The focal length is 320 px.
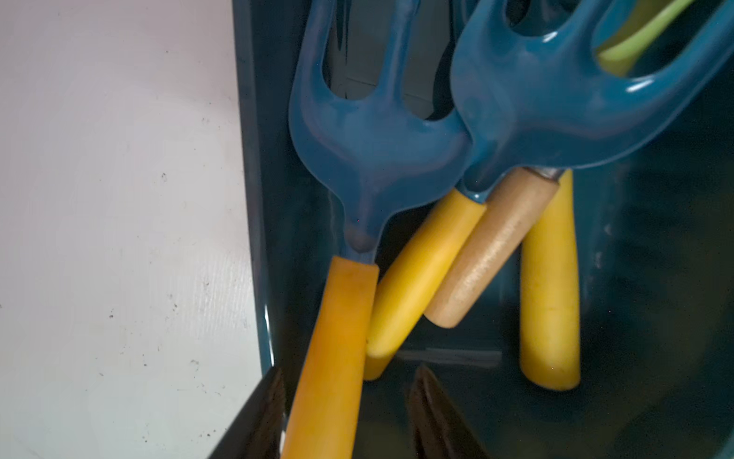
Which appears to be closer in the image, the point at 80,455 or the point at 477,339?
the point at 477,339

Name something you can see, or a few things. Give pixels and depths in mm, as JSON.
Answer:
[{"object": "rake", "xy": [371, 145], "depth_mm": 114}]

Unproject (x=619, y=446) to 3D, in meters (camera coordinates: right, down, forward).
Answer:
(0.101, 0.081, 0.140)

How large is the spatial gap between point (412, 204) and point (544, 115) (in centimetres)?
5.3

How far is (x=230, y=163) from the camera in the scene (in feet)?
0.52

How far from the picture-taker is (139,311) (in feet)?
0.62

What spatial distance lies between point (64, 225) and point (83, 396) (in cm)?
11.9

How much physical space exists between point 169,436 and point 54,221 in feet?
0.50

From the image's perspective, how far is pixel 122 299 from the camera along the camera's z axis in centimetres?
18.8

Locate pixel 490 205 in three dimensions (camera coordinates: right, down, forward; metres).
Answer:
(0.050, -0.010, 0.133)

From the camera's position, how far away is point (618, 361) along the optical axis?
15.6 centimetres

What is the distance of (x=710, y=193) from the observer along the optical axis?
124mm

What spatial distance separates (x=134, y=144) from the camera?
158 millimetres

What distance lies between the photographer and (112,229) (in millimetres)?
174

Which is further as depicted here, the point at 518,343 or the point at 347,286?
the point at 518,343

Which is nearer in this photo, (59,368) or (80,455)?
(59,368)

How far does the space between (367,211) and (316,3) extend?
0.08 meters

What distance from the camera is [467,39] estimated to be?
11.0 centimetres
